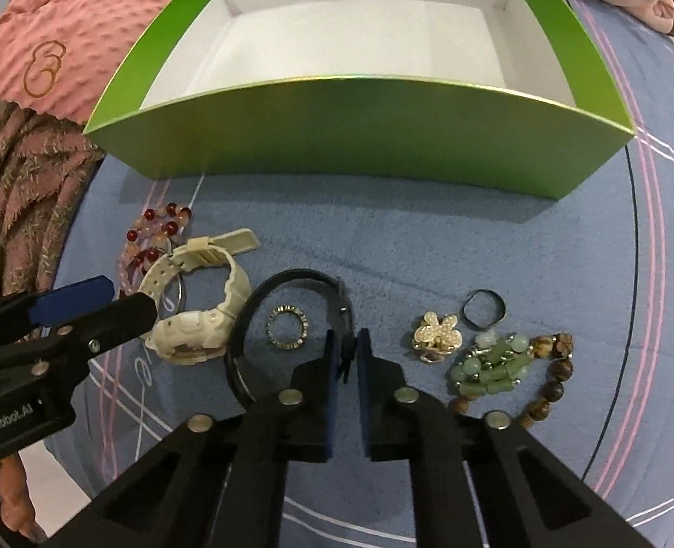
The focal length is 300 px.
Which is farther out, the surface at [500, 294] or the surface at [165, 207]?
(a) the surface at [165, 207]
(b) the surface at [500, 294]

a

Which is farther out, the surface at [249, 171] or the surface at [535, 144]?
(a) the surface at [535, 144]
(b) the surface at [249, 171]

b

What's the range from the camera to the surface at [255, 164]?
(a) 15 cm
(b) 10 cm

a

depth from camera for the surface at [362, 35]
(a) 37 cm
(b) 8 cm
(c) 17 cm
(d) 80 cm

c

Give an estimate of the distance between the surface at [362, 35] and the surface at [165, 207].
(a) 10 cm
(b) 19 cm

b

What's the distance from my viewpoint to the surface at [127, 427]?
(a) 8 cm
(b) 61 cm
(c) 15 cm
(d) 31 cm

c

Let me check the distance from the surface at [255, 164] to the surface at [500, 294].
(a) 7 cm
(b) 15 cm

b

